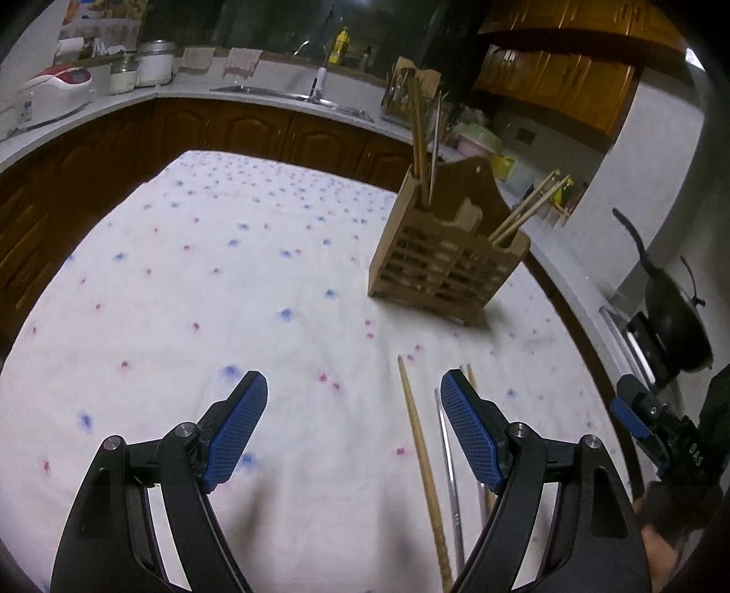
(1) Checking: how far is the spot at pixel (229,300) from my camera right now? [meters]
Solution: Roughly 0.248 meters from the viewpoint.
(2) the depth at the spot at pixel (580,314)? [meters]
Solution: It's 0.438 meters away.
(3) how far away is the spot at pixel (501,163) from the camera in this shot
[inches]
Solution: About 45.4 inches from the camera.
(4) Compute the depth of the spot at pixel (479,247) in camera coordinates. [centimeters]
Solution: Depth: 26.4 centimeters.
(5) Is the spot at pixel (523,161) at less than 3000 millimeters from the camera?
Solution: Yes.
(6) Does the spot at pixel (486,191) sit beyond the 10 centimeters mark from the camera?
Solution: Yes.
